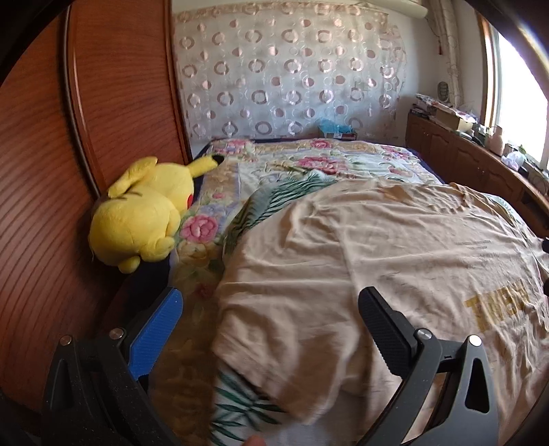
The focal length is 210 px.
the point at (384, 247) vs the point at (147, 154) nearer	the point at (384, 247)
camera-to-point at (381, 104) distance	160.3 cm
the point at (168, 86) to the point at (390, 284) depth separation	62.8 cm
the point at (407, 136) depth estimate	179.1 cm
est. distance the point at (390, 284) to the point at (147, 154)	90.4 cm
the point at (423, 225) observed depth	23.8 cm
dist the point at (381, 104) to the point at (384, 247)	211.8 cm
